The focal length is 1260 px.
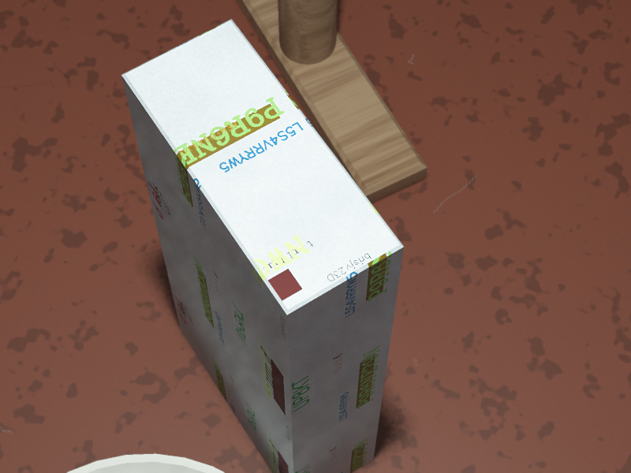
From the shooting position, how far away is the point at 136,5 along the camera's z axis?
0.584 m

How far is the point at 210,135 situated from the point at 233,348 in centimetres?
9.9

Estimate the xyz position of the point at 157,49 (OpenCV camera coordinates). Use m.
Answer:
(-0.072, -0.085, 0.573)

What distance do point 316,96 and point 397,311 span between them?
0.102 m

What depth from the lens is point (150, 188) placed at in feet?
1.316

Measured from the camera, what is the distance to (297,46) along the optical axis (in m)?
0.544

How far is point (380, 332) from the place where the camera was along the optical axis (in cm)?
36.8

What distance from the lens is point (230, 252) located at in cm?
33.9

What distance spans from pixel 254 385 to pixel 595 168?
0.678ft

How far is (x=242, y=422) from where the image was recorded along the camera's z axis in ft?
1.586

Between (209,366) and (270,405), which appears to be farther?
(209,366)

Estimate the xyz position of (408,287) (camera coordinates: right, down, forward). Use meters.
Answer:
(0.038, 0.021, 0.518)

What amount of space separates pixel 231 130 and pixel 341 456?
0.159 m

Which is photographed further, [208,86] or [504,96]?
[504,96]

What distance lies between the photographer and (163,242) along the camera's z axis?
0.432 meters

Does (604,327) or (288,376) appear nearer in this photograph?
(288,376)

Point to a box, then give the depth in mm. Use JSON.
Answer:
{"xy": [267, 252], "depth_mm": 323}

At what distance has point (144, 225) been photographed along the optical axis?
0.531 metres
